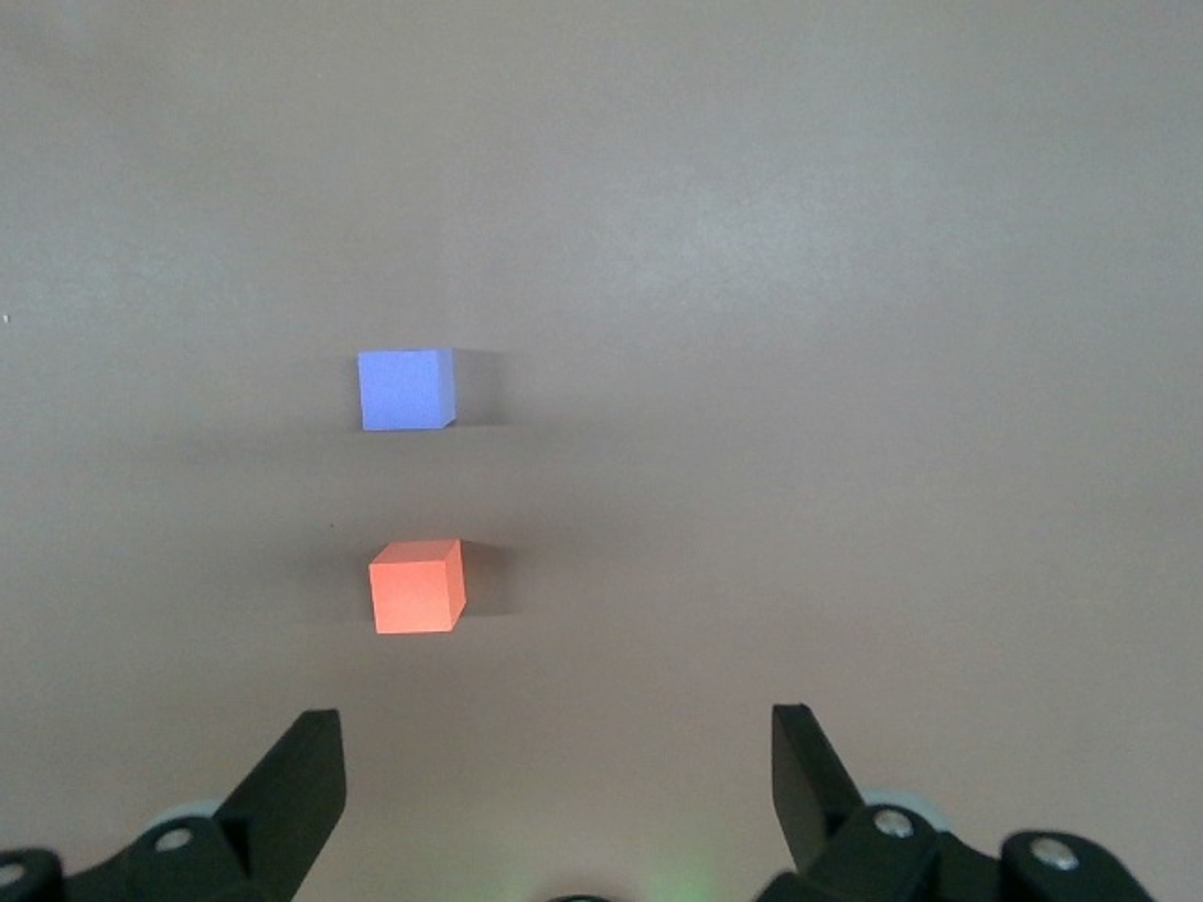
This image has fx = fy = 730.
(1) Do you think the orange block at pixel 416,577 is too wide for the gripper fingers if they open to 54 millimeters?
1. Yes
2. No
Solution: 1.
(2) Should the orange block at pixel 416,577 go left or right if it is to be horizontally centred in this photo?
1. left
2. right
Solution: 2.
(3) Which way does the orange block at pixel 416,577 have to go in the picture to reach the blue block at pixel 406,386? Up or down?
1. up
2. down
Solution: 1.
